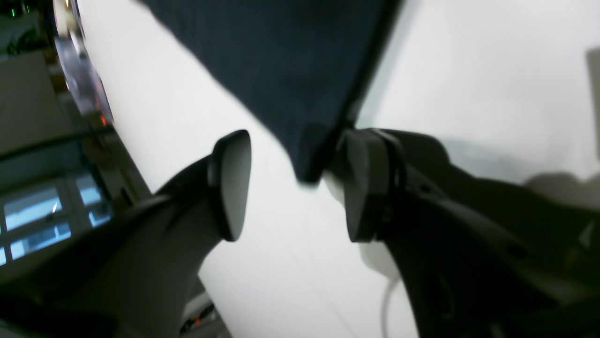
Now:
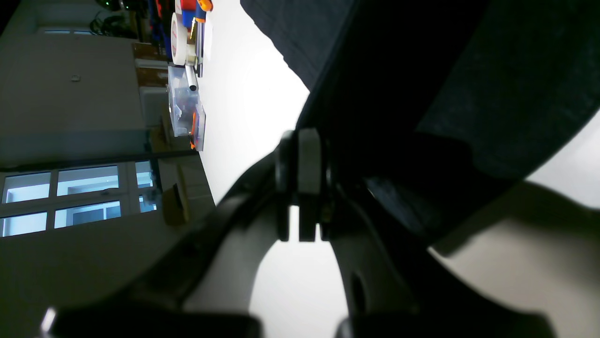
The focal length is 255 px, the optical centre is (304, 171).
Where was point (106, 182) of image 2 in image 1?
[48, 206]
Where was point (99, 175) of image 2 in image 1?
[40, 200]
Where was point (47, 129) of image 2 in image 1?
out of view
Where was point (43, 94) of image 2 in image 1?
out of view
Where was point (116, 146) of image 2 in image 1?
[47, 166]
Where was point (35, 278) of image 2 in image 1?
out of view
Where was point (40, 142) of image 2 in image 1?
out of view
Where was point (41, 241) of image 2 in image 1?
out of view
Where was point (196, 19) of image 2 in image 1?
out of view
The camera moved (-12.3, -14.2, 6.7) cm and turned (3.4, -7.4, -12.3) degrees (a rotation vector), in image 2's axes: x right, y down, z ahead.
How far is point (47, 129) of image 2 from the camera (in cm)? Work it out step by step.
Match in image 1: out of view, so can't triangulate
Depth by eye ≈ 256.8 cm
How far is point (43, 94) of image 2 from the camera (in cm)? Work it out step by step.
Match in image 1: out of view, so can't triangulate
Depth by eye ≈ 277.0 cm
